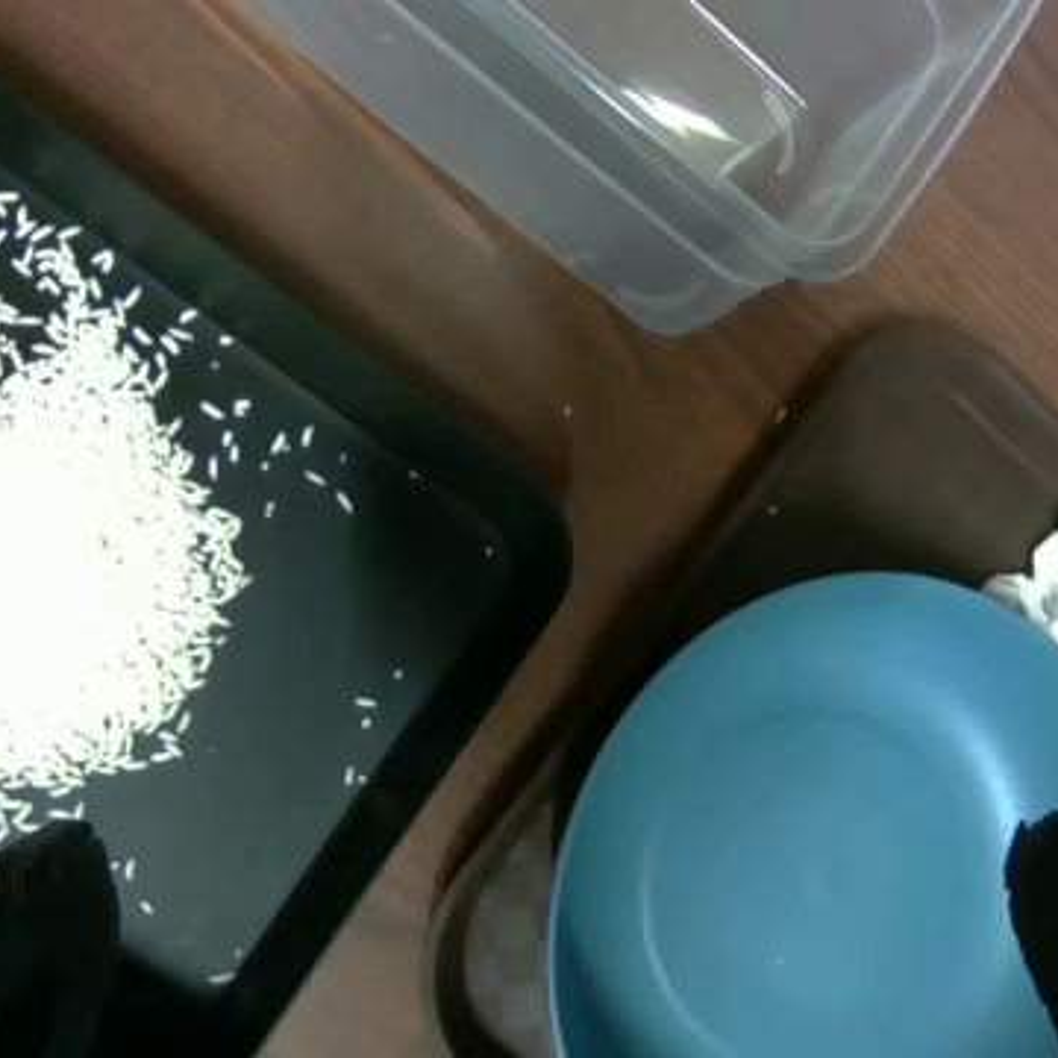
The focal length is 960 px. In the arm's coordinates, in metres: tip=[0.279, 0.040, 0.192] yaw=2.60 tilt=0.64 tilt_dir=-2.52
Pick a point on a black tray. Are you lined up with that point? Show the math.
Black tray: pixel (409, 586)
Where the gripper would land if lowered straight down: (363, 724)
Offset right in the picture ~ 0.012 m
Offset up in the picture ~ 0.041 m
Picture right, in the arm's axes = (cos(yaw), sin(yaw)) = (cos(2.60), sin(2.60)) = (-0.857, 0.516)
Picture up, in the arm's axes = (-sin(yaw), cos(yaw)) = (-0.516, -0.857)
Move = offset right * picture right + offset up * picture up = 0.012 * (-0.857, 0.516) + 0.041 * (-0.516, -0.857) = (-0.031, -0.029) m
New position = tip + move = (0.279, 0.040) + (-0.031, -0.029) = (0.248, 0.011) m
Distance to move = sqrt((-0.031)**2 + (-0.029)**2) = 0.042 m
Lined up (within 0.02 m)? 0.042 >= 0.02, so no
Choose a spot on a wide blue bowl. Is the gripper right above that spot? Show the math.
Wide blue bowl: pixel (874, 724)
Where the gripper would land if lowered straight down: (363, 724)
Offset right in the picture ~ 0.170 m
Offset up in the picture ~ -0.003 m
Picture right, in the arm's axes = (cos(yaw), sin(yaw)) = (cos(2.60), sin(2.60)) = (-0.857, 0.516)
Picture up, in the arm's axes = (-sin(yaw), cos(yaw)) = (-0.516, -0.857)
Move = offset right * picture right + offset up * picture up = 0.170 * (-0.857, 0.516) + (-0.003) * (-0.516, -0.857) = (-0.144, 0.090) m
New position = tip + move = (0.279, 0.040) + (-0.144, 0.090) = (0.135, 0.130) m
Distance to move = sqrt((-0.144)**2 + 0.090**2) = 0.170 m
Lined up (within 0.02 m)? 0.170 >= 0.02, so no
